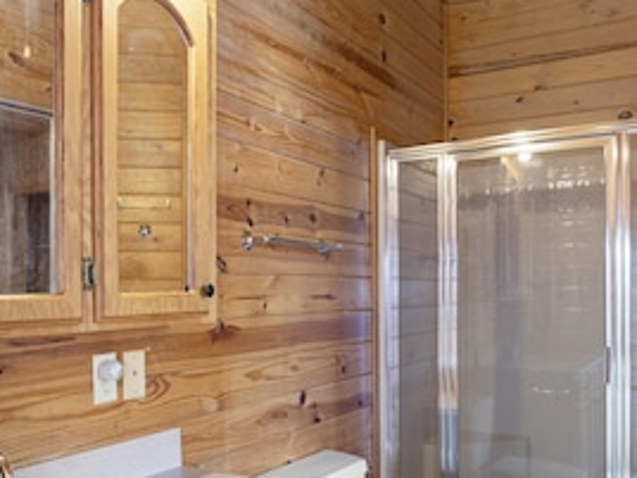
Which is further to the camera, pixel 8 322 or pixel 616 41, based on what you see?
pixel 616 41

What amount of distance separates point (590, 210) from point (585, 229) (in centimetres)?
7

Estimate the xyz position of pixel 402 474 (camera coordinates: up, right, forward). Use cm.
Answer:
(-97, 34, 286)

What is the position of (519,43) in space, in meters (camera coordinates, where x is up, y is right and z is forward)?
(0.90, 0.93, 3.46)

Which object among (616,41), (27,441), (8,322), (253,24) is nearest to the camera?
(8,322)

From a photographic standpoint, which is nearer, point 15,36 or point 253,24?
point 15,36

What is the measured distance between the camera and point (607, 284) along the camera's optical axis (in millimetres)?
2552

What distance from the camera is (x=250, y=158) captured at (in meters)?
2.09

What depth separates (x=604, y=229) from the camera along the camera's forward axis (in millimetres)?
2576

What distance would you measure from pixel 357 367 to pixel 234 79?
1.22m

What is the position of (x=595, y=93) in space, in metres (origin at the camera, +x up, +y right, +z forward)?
(0.64, 1.23, 3.32)

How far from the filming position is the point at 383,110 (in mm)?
2963

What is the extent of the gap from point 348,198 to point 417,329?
64cm

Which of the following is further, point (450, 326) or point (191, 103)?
point (450, 326)

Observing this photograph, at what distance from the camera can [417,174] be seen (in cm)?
294

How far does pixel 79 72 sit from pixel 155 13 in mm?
275

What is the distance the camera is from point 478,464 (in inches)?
111

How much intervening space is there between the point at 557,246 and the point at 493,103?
1.06 metres

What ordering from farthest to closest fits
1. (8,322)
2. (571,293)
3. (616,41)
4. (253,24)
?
(616,41), (571,293), (253,24), (8,322)

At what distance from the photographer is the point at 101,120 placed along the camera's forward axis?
126 cm

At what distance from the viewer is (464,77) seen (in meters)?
3.55

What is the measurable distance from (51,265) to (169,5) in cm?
62

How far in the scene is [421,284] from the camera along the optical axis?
290 cm
